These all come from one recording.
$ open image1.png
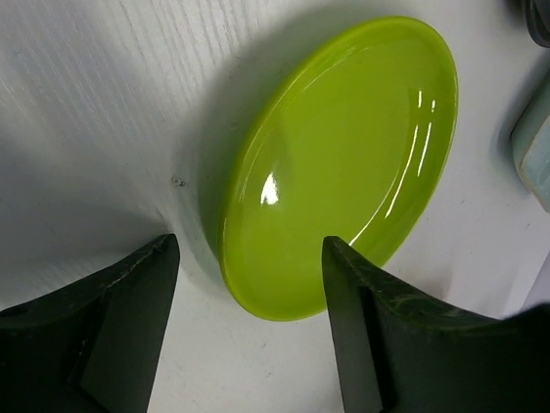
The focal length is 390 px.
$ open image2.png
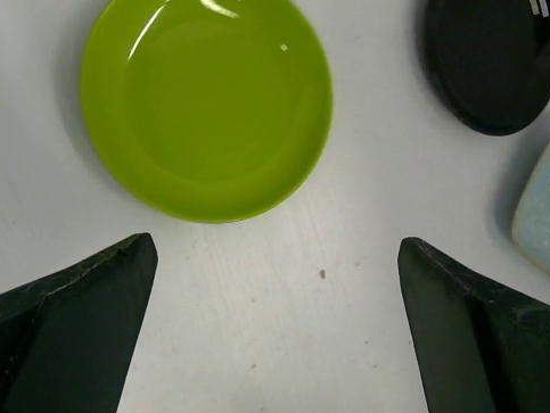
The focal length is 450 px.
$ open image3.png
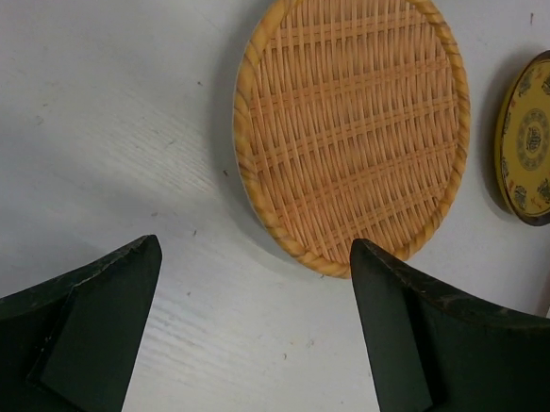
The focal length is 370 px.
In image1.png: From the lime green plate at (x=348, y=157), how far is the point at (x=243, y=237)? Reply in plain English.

Around 6.5 cm.

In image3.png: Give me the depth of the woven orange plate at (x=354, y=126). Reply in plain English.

Roughly 22.4 cm.

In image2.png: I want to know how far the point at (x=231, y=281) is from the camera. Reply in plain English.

Depth: 30.0 cm.

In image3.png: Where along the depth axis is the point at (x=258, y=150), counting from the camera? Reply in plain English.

About 18.6 cm from the camera.

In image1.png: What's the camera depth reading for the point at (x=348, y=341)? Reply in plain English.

The camera is 10.2 cm from the point at (x=348, y=341).

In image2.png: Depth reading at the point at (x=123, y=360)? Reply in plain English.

It's 12.6 cm away.

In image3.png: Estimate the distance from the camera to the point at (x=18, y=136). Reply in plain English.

15.1 cm from the camera.

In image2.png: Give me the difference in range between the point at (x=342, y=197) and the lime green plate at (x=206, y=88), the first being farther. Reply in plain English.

My estimate is 4.9 cm.

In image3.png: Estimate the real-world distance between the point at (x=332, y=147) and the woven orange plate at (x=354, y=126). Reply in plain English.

Around 2.0 cm, point to point.

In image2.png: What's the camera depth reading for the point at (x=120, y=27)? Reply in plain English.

24.7 cm from the camera.

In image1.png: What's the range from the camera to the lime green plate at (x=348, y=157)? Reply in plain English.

About 18.8 cm.

